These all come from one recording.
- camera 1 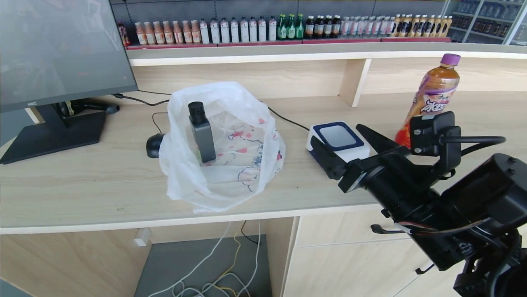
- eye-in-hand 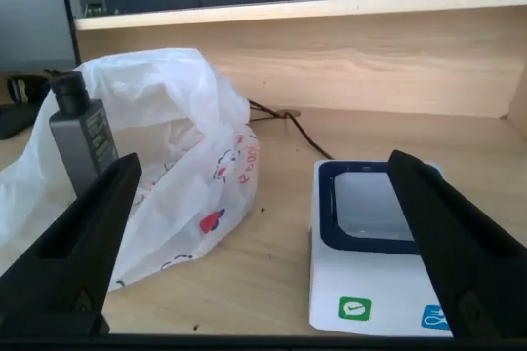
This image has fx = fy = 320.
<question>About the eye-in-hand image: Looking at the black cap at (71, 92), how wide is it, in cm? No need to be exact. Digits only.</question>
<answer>3</answer>
